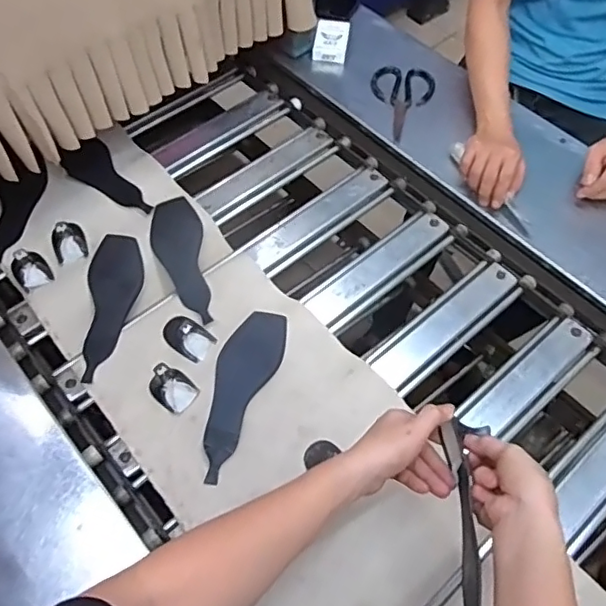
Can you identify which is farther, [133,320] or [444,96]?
[444,96]

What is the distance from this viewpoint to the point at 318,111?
1.073 meters

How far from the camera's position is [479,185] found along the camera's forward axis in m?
0.882

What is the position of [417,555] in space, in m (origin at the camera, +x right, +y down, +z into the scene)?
(0.133, 0.293, 0.673)

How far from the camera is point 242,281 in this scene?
861 mm

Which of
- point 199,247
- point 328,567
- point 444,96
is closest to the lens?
point 328,567

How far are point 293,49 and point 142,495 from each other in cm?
81.8

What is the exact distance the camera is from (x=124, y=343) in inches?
31.82

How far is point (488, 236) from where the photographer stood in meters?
0.906

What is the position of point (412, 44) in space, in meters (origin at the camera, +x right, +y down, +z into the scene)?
(0.207, -0.490, 1.098)

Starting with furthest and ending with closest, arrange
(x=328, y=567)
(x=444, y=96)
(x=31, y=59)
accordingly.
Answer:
(x=444, y=96)
(x=31, y=59)
(x=328, y=567)

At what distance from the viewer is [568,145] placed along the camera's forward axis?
0.966 meters

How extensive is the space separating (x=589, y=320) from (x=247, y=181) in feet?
1.883

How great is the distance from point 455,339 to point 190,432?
0.385 metres

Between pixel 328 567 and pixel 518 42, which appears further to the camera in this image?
pixel 518 42

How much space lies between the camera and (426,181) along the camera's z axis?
37.93 inches

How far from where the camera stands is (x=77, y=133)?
84.8 cm

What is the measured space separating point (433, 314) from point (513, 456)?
326 millimetres

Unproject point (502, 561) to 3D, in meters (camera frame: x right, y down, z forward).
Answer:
(0.167, 0.217, 0.486)

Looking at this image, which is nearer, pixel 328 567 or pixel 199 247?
pixel 328 567

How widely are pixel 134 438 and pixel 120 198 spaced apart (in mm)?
406

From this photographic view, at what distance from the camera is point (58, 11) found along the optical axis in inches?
28.50

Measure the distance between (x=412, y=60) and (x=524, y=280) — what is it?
47.8cm
